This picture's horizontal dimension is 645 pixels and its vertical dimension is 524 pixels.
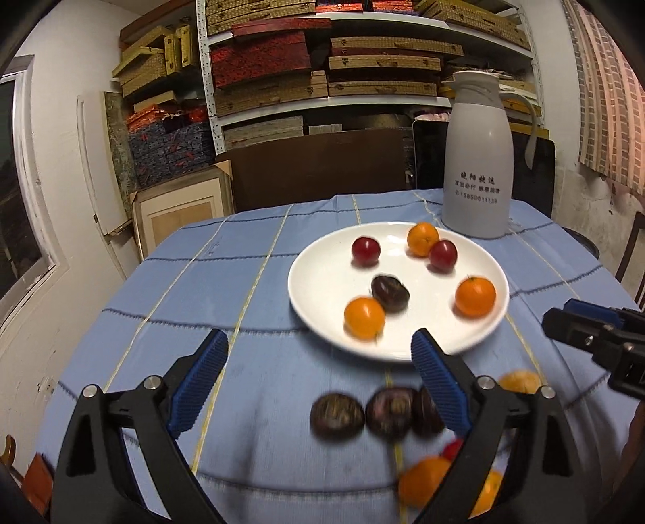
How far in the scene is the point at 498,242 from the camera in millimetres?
353

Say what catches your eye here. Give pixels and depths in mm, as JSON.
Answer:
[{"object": "tall grey thermos jug", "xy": [477, 157], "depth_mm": 311}, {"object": "white plate", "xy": [318, 258], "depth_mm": 330}]

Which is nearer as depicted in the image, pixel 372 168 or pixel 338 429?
pixel 338 429

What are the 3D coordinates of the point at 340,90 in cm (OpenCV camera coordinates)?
(10.0, -78.8, 91.7)

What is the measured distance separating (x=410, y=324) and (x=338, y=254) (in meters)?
0.15

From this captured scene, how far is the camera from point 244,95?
35.76 inches

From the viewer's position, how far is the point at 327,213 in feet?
1.72

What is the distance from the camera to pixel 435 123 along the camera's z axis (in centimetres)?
90.7

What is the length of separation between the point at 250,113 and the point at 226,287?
3.249ft

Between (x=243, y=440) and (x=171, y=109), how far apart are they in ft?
5.52

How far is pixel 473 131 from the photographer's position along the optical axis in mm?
297

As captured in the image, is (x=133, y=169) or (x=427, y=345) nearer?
(x=427, y=345)

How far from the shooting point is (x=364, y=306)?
0.22 meters

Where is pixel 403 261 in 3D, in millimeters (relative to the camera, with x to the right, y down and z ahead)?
(117, -5, 330)

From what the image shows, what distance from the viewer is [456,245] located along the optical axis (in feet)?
1.03

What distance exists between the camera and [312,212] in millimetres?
543

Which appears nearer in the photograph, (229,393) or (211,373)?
(211,373)

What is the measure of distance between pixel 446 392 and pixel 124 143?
168.6 centimetres
